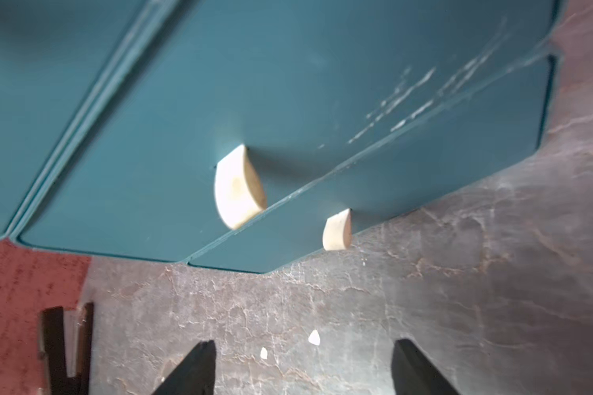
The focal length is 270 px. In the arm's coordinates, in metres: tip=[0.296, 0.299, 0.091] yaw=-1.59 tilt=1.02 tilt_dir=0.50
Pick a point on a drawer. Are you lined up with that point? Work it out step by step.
Drawer: at (477, 136)
Spot straight below the gripper: (389, 342)
Error right in the image ≈ 0.065 m
Error up in the image ≈ 0.075 m
Image right, in the arm's axes = (cos(yaw), sin(yaw)) = (cos(-1.59), sin(-1.59)) = (-0.019, -1.000)
Image up, in the arm's axes = (-sin(yaw), cos(yaw)) = (1.000, -0.019)
Move = error right × image right + error up × image up = 0.065 × (-0.019, -1.000) + 0.075 × (1.000, -0.019) = (0.074, -0.066) m
New position = tip + move = (0.296, 0.299) + (0.074, -0.066) = (0.370, 0.233) m
Distance to move = √(0.074² + (-0.066)²) = 0.099 m
Lined up (within 0.02 m)? 0.099 ≥ 0.02, so no
